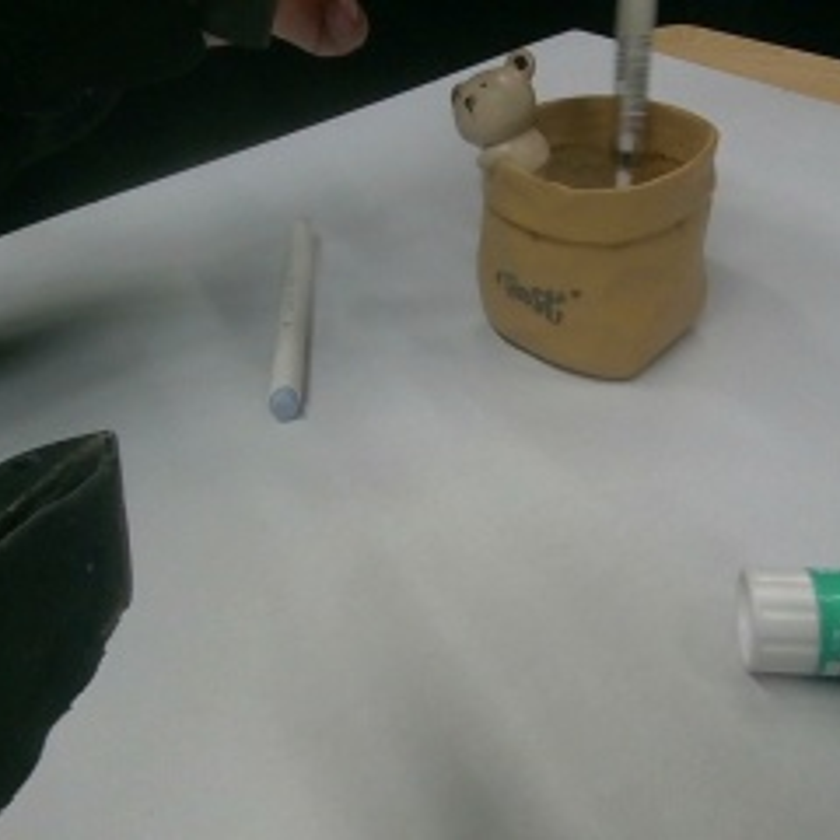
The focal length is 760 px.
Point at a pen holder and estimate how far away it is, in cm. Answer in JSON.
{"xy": [596, 232], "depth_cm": 23.5}
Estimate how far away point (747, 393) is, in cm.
26.2
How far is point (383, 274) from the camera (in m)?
0.36
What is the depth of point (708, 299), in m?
0.30
